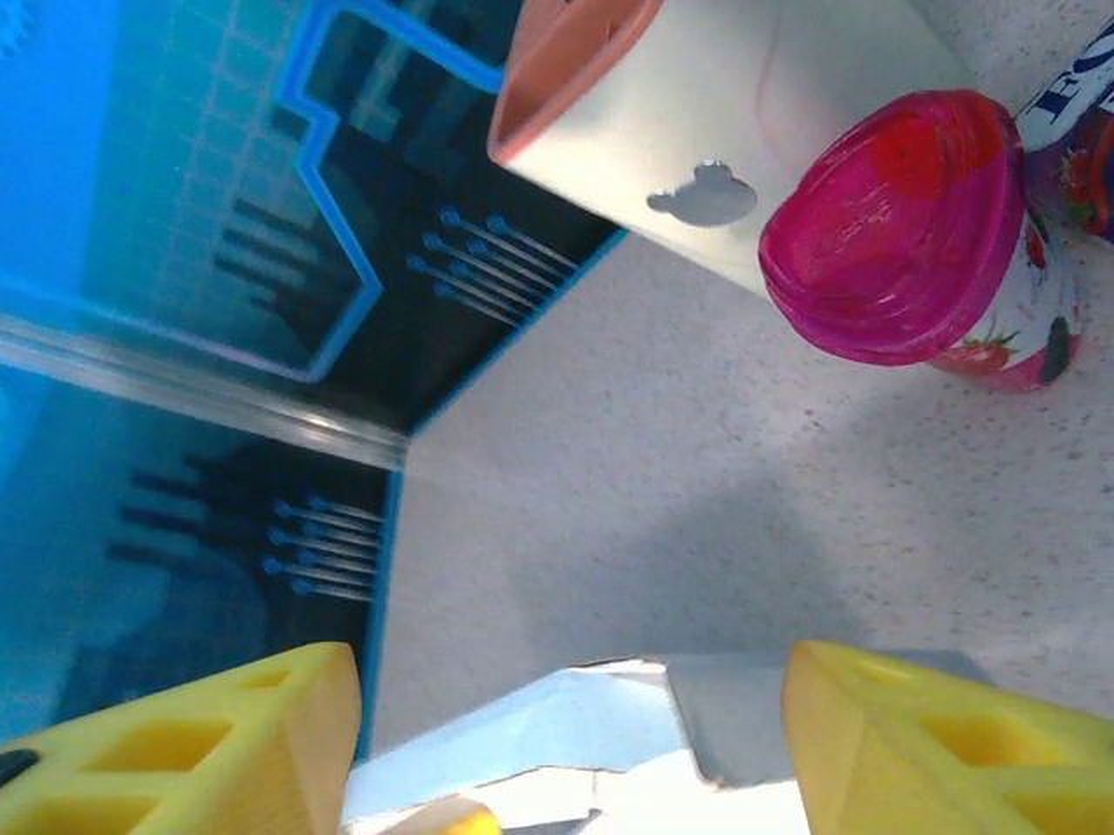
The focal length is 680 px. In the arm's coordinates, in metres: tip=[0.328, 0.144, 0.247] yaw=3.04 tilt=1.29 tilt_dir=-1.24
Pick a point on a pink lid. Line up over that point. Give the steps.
Pink lid: at (883, 256)
Spot straight below the gripper: right of the picture
Gap right in the picture ~ 0.011 m (measured in the arm's xy plane; from this camera angle, the point appears left of the landing spot)
Gap up in the picture ~ 0.153 m
Picture right, in the arm's axes = (cos(yaw), sin(yaw)) = (cos(3.04), sin(3.04)) = (-0.995, 0.101)
Picture up, in the arm's axes = (-sin(yaw), cos(yaw)) = (-0.101, -0.995)
Move = gap right * picture right + gap up * picture up = 0.011 * (-0.995, 0.101) + 0.153 * (-0.101, -0.995) = (-0.026, -0.151) m
New position = tip + move = (0.328, 0.144) + (-0.026, -0.151) = (0.302, -0.007) m
Distance to move = sqrt((-0.026)**2 + (-0.151)**2) = 0.153 m
Lined up to begin with (within 0.02 m)? 0.153 >= 0.02, so no
